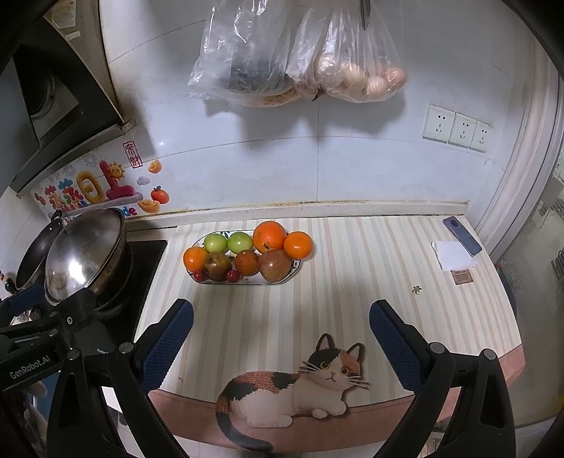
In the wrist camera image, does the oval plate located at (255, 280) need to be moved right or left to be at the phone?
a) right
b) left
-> a
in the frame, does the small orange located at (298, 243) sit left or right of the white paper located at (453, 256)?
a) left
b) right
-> a
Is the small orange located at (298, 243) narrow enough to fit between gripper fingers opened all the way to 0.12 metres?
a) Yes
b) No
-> a
